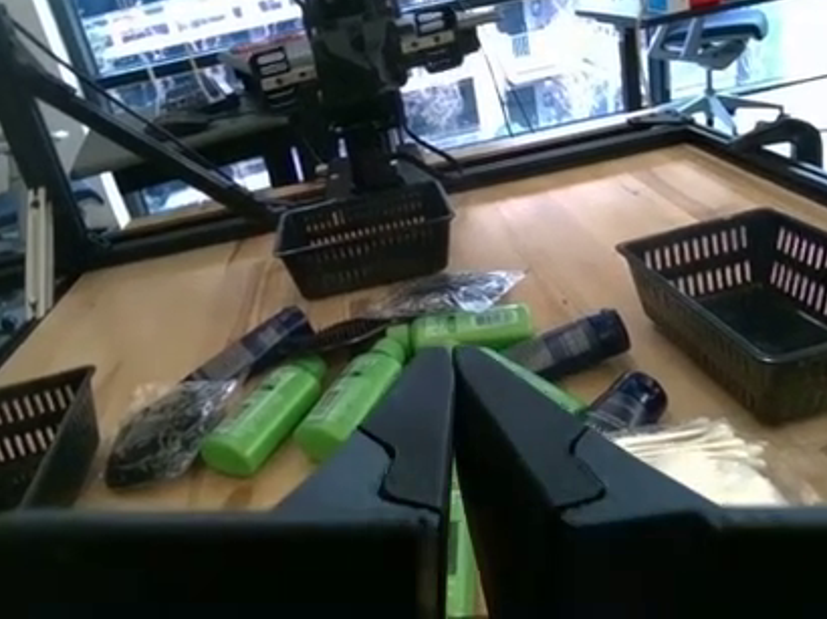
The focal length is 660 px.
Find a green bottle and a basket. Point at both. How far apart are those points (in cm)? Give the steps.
Green bottle: pixel (251, 434), depth ≈ 37.2 cm
Basket: pixel (811, 323), depth ≈ 39.9 cm
Offset across the image ≈ 34.4 cm
Depth offset = 39.9 − 37.2 = 2.7 cm
Distance = √(offset across the image² + depth offset²) = √(34.4² + 2.7²) = 34.5 cm
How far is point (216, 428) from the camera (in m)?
0.38
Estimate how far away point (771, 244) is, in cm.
43.5
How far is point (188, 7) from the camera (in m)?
3.46
